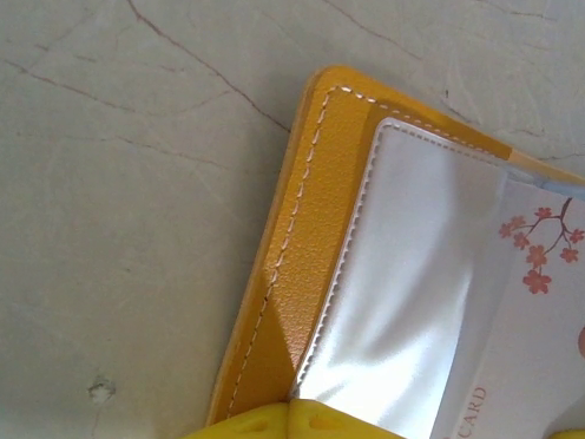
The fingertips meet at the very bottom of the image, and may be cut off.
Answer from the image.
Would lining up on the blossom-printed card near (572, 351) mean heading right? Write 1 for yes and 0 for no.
1
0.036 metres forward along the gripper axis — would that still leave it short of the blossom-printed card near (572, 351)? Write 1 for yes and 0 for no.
0
